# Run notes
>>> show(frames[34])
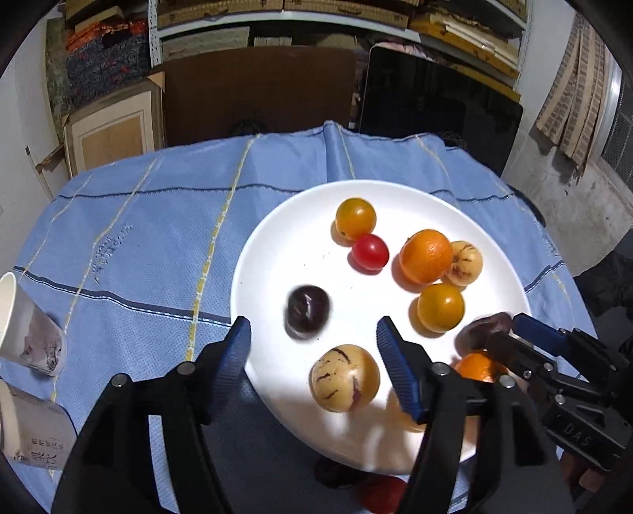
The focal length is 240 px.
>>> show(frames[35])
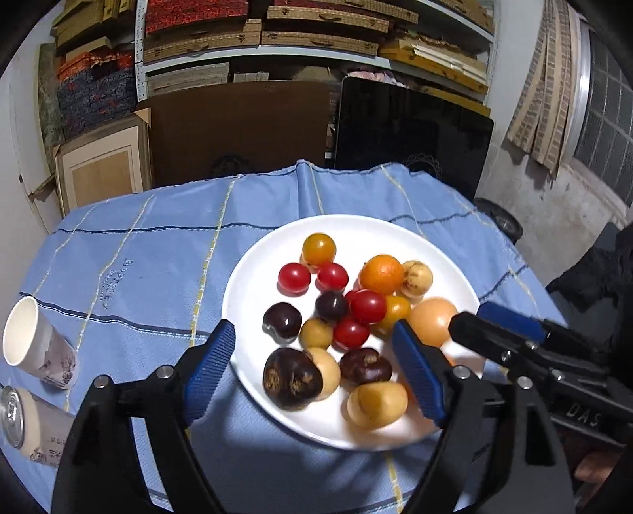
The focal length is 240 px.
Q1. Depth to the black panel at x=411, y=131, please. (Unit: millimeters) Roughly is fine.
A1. 989

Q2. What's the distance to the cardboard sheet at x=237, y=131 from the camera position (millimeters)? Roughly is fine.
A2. 939

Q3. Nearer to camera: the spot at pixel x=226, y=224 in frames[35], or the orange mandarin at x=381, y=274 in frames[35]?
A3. orange mandarin at x=381, y=274 in frames[35]

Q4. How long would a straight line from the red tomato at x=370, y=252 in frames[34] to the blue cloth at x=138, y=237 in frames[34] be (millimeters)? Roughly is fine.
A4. 239

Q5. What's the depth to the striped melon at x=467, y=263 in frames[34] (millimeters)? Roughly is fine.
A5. 176

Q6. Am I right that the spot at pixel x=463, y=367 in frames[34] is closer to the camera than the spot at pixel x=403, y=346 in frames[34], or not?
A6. no

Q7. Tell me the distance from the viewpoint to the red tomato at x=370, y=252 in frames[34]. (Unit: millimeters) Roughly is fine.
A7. 189

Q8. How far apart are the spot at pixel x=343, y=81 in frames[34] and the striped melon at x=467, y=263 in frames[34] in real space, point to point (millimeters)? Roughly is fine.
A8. 1014

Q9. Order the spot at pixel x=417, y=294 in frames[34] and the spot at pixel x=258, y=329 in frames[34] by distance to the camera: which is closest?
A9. spot at pixel x=258, y=329 in frames[34]

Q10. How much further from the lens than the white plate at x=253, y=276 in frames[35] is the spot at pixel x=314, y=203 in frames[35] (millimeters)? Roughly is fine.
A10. 130

